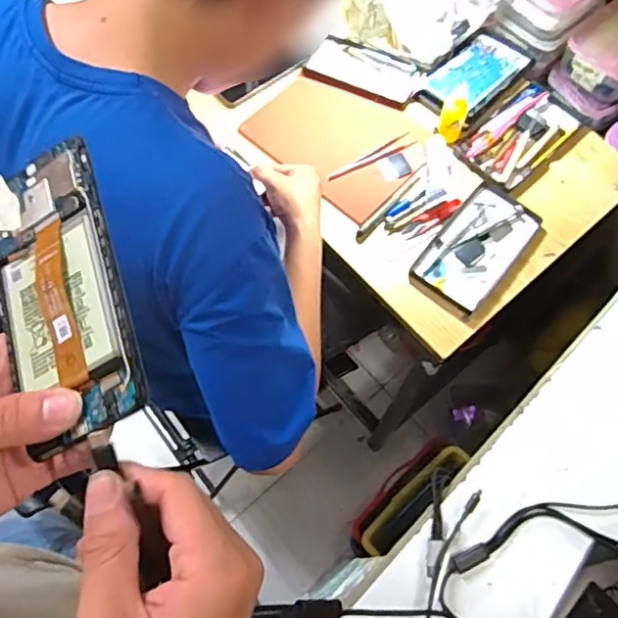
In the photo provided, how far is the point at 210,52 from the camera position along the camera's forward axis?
57.6cm

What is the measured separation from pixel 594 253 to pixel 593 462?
2.158 feet

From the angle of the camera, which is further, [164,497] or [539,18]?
[539,18]

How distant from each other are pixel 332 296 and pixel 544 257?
1.016ft

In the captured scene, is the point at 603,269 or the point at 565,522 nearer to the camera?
the point at 565,522

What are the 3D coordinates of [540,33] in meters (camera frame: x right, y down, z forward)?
(0.365, -0.435, 0.927)

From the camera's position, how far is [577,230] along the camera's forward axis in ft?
2.721

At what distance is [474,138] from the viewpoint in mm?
872

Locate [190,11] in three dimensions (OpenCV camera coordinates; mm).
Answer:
(-107, -268, 531)

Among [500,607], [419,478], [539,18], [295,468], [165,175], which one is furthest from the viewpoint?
[295,468]

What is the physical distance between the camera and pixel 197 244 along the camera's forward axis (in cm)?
48.8

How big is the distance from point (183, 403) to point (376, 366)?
71.3 cm

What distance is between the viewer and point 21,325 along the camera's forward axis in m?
0.302

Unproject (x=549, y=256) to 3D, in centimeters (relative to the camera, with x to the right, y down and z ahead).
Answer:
(33.0, -7.3, 81.0)

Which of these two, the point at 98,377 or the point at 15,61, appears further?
the point at 15,61

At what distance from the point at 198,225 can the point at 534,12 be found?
28.47 inches

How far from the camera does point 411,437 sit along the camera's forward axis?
1352 millimetres

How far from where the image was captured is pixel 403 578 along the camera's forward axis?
0.569 m

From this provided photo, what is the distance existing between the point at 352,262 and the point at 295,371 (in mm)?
273

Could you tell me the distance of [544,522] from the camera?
23.43 inches

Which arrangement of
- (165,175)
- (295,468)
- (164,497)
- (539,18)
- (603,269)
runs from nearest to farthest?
1. (164,497)
2. (165,175)
3. (539,18)
4. (603,269)
5. (295,468)

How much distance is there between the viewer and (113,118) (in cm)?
49.0

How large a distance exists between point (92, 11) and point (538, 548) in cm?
65.1
